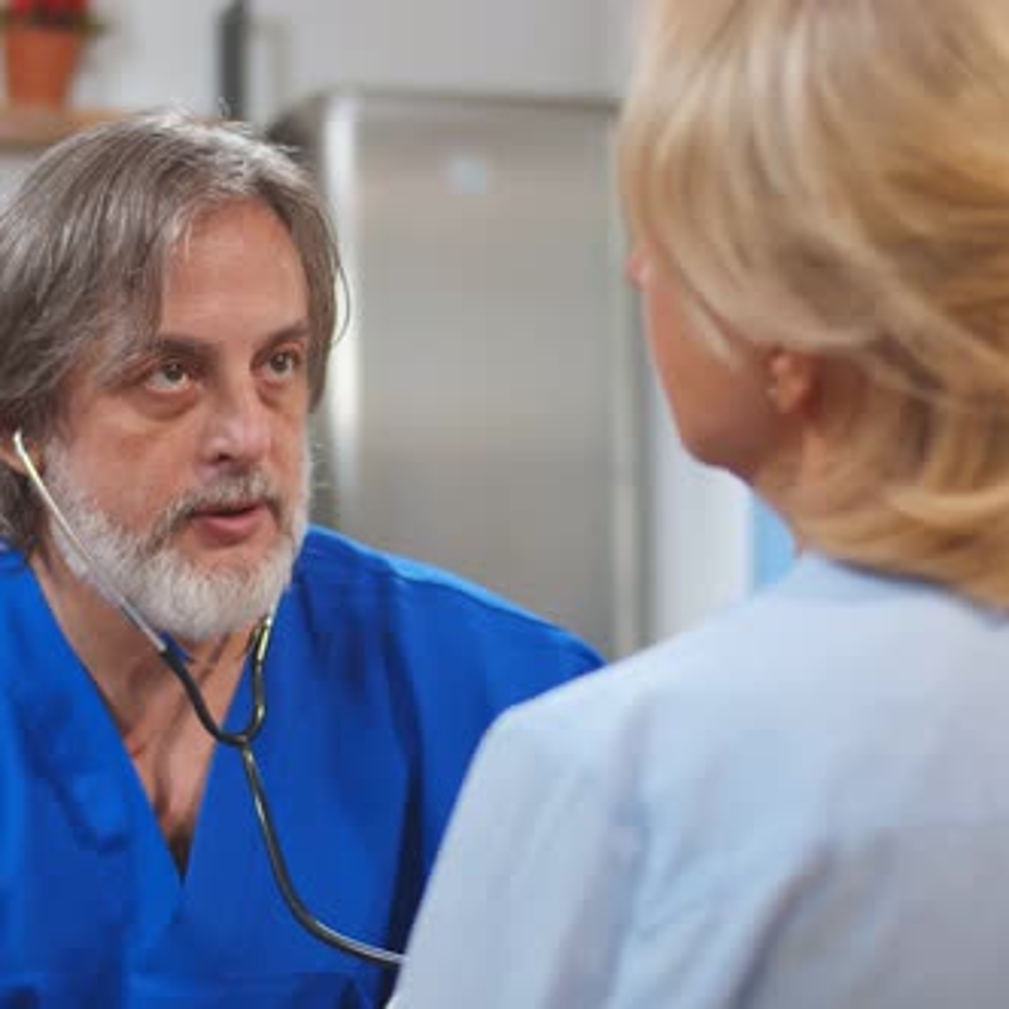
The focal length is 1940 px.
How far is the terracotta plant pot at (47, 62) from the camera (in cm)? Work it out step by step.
Edges: (0, 41), (86, 41)
Actual size ≈ 17.0 cm
Size in pixels = 86 - 0 = 86 px
Distance from the camera = focal length × actual size / size in pixels = 1940 × 17.0 / 86 = 383.5 cm
